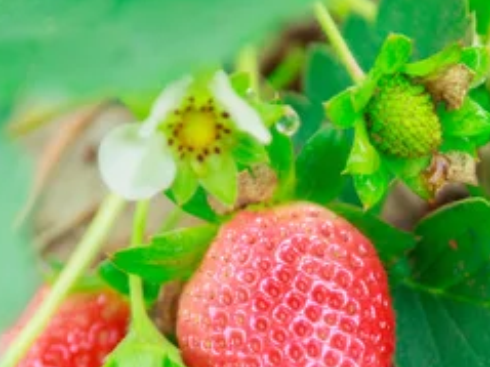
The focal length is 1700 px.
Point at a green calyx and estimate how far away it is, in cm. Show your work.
Position in the image: (411, 115)
Edges: (347, 173), (482, 50)
Size in pixels = sqrt((482 - 347)^2 + (173 - 50)^2) = 183 px
Actual size ≈ 2.3 cm
Distance from the camera = focal length * actual size / size in pixels = 1700 * 2.3 / 183 = 21.4 cm
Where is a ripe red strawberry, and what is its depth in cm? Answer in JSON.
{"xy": [292, 333], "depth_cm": 21.5}
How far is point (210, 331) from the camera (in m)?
0.217
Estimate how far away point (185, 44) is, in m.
0.170
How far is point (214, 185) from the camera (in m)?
0.217
